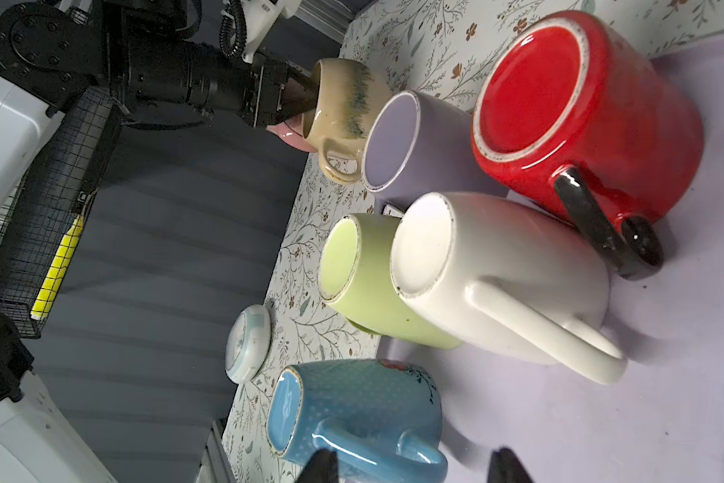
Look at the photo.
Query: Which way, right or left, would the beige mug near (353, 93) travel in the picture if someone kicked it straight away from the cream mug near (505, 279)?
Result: left
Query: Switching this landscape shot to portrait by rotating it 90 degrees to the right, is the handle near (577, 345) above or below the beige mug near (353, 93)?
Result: below
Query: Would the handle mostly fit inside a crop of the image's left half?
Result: no
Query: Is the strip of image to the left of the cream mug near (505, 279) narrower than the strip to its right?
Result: no
